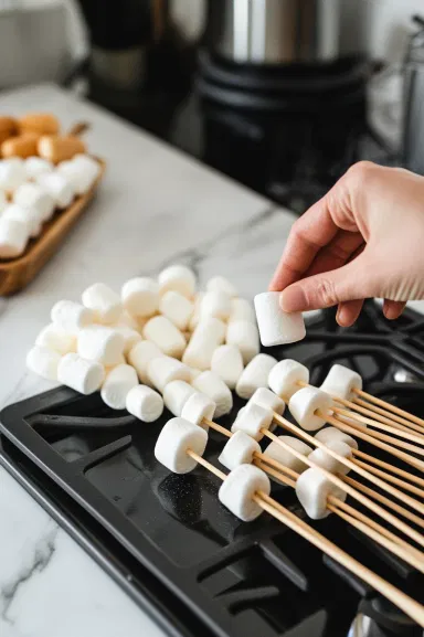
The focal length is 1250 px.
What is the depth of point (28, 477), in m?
0.675
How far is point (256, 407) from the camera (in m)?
0.683
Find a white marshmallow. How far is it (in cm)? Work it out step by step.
Location: (244, 491)
Opposite edges: (237, 517), (251, 465)
Size in pixels = √((251 - 237)² + (517 - 465)²) = 54 px
True size ≈ 2.7 cm
Depth = focal length × true size / size in pixels = 1250 × 2.7 / 54 = 62.5 cm
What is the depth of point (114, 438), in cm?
70.7
